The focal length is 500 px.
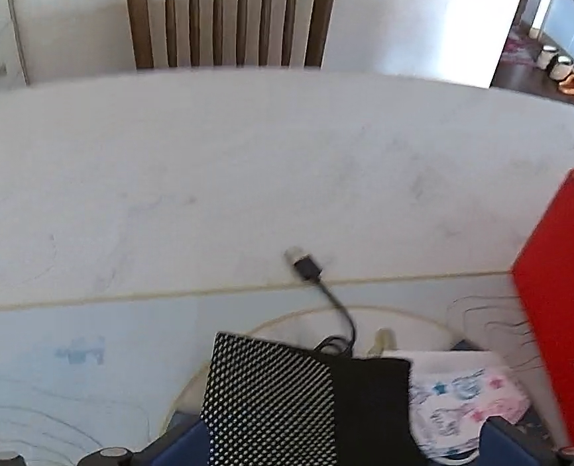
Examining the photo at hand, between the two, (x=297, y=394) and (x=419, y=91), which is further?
(x=419, y=91)

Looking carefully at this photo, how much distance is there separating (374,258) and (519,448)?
0.26m

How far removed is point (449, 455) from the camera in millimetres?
255

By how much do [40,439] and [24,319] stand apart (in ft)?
0.30

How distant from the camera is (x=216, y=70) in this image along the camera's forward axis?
53.5 cm

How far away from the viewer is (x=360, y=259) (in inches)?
14.07

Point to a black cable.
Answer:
(311, 269)

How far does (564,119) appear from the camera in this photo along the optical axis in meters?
0.54

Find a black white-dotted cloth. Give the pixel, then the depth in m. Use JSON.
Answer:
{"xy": [284, 414], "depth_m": 0.256}

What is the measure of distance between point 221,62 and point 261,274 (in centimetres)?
91.3

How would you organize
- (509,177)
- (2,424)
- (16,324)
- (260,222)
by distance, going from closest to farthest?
(2,424) < (16,324) < (260,222) < (509,177)

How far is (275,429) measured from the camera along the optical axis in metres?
0.25

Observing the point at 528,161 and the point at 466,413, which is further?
the point at 528,161

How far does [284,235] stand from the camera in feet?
1.21

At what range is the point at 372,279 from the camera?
345 mm

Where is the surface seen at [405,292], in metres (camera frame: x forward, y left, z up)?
(0.339, -0.082, -0.041)

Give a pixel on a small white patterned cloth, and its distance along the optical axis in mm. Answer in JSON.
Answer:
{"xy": [457, 408], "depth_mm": 274}

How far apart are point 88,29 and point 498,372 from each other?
1.17 m

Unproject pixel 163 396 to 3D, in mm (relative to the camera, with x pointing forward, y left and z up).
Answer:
(276, 74, -94)

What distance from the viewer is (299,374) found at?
0.27 metres
